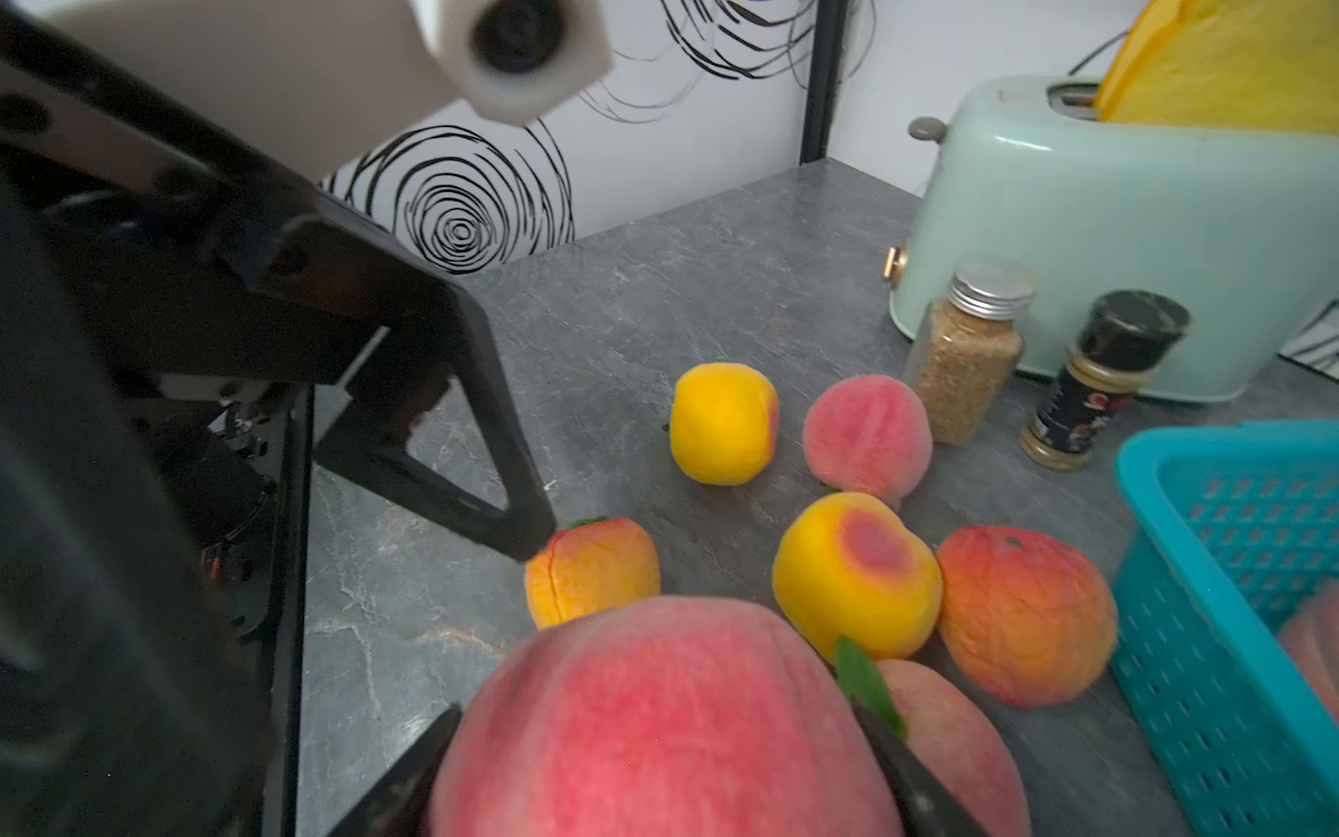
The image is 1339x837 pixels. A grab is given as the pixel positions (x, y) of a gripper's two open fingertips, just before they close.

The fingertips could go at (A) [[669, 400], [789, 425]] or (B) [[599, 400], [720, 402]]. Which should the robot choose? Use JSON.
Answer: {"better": "A", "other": "finger_hits_object"}

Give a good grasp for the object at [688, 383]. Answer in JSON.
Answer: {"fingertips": [[659, 421], [792, 438]]}

